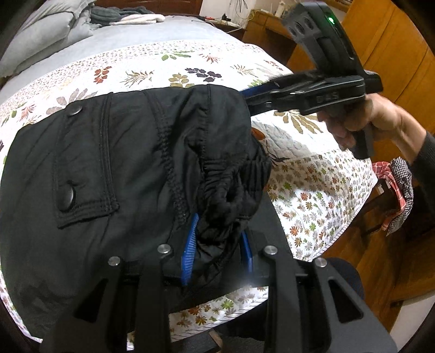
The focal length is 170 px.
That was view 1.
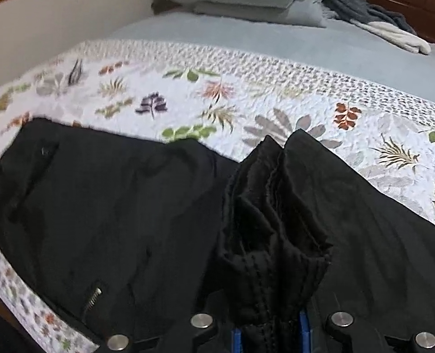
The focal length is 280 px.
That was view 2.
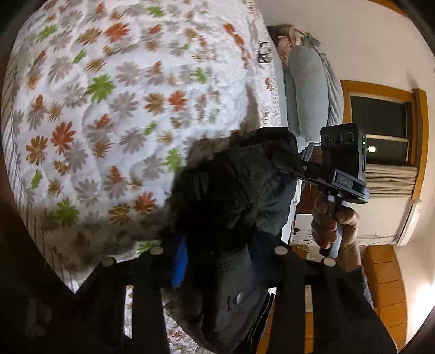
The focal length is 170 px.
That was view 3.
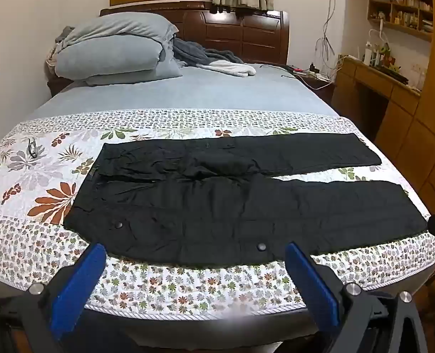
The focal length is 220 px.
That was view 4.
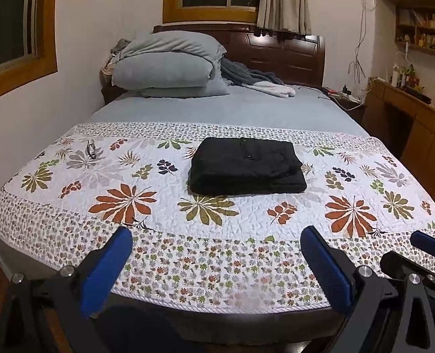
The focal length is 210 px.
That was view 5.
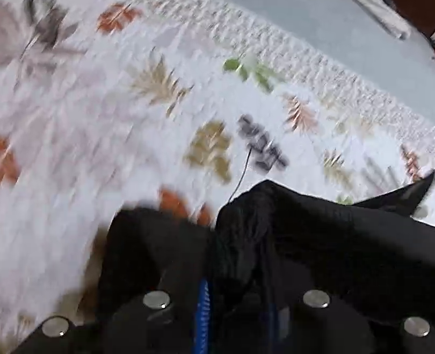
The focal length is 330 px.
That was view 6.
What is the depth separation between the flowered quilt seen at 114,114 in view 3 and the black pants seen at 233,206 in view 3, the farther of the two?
About 4 centimetres
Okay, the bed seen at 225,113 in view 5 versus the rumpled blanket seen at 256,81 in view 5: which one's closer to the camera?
The bed
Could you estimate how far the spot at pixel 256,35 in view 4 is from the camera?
About 177 centimetres
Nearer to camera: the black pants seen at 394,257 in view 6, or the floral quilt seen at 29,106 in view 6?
The black pants
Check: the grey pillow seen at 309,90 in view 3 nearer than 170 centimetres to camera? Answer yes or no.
Yes
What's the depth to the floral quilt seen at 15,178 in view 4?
About 44 centimetres
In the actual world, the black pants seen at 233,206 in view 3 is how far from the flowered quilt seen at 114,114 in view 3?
About 9 centimetres
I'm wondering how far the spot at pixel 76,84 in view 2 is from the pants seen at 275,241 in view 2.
About 71 centimetres
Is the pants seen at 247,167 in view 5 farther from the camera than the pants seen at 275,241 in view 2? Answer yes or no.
Yes
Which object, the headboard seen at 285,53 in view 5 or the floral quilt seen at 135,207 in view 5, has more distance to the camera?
The headboard
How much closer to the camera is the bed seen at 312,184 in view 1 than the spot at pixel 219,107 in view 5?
92 centimetres
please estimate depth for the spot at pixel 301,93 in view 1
About 11 centimetres
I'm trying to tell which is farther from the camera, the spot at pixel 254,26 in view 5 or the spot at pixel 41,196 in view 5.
The spot at pixel 254,26 in view 5
